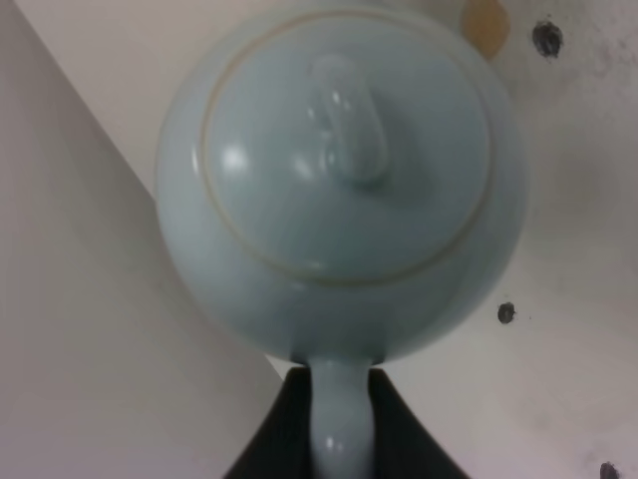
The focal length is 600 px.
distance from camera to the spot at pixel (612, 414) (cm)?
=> 24.1 cm.
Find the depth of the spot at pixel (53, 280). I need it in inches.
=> 14.9 in.
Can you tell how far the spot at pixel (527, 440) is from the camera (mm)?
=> 284 mm.
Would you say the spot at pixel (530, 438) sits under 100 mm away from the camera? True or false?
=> False.
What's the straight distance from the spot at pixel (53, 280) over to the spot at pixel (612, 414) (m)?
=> 0.315 m.
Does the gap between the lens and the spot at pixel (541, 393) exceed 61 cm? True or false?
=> False.
